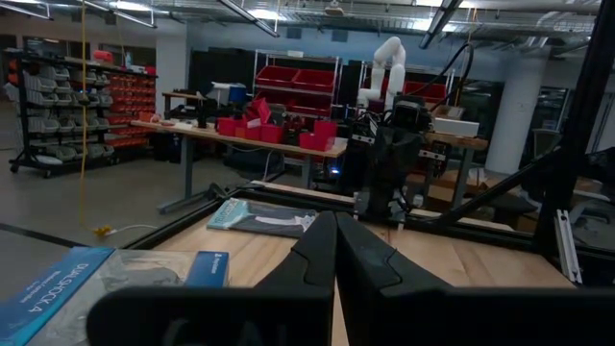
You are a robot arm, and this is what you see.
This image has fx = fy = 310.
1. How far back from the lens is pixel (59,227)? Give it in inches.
Approx. 94.4 inches
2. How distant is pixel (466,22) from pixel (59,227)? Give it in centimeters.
Approx. 553.0 centimeters
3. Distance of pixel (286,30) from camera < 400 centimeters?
No
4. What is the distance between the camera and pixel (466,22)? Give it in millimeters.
Approx. 4607 millimeters
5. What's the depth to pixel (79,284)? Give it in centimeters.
Approx. 29.6 centimeters
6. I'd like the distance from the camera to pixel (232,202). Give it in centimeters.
Approx. 74.9 centimeters
